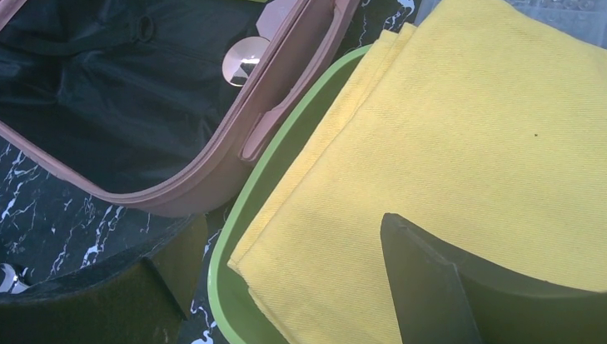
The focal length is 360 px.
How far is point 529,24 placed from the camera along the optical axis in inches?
9.50

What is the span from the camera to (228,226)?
286 millimetres

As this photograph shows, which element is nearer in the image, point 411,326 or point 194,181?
point 411,326

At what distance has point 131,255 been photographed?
0.10m

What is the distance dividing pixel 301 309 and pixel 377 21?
337mm

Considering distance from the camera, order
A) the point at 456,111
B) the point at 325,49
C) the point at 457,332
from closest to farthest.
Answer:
the point at 457,332 → the point at 456,111 → the point at 325,49

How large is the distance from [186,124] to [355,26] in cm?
22.8

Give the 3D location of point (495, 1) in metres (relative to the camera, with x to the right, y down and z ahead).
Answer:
(0.132, -0.117, 0.248)

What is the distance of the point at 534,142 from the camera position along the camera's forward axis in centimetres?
22.7

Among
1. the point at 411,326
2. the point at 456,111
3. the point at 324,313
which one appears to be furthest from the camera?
the point at 456,111

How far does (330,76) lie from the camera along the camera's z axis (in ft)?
1.01

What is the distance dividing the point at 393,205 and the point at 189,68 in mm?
333

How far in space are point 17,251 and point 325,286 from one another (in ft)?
1.44

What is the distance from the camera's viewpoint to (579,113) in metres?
0.22

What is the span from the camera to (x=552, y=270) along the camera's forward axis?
20.7 cm

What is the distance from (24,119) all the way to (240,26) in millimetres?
281

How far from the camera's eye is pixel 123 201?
28.1 cm

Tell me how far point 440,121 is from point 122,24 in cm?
48.3

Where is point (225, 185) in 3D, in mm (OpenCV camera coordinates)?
(-68, 12, 312)

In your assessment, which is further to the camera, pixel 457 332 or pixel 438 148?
pixel 438 148

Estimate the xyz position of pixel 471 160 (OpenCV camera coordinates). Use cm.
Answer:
(10.7, -0.7, 23.1)

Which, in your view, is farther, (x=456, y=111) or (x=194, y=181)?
(x=194, y=181)

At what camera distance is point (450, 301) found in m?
0.08
